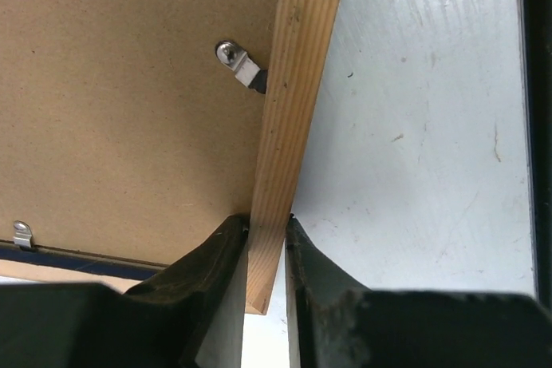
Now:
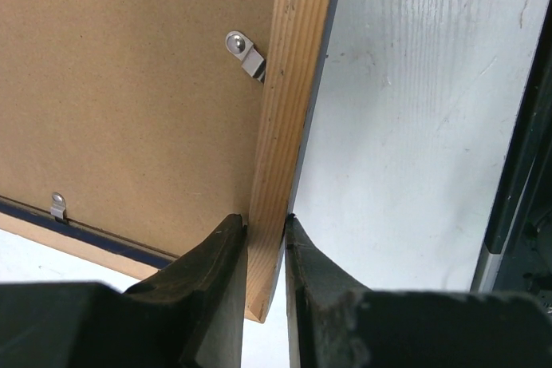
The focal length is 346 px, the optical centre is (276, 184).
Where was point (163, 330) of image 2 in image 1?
on the gripper
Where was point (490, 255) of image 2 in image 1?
hidden
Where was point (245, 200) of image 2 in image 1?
moved
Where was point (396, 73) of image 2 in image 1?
[365, 229]
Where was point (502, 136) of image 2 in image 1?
[520, 254]
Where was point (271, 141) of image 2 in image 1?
moved
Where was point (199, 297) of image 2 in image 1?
on the gripper
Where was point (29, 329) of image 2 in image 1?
on the gripper
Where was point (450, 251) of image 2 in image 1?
hidden
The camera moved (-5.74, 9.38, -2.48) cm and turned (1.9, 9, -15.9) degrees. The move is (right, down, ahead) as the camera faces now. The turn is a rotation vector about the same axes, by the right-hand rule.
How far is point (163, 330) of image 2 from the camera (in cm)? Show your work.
Same point in image 1: it moves with the camera, so can't triangulate
Estimated depth ≈ 5.2 cm
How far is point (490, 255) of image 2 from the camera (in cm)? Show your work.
Same point in image 1: hidden, so can't triangulate
Estimated depth ≈ 25.3 cm
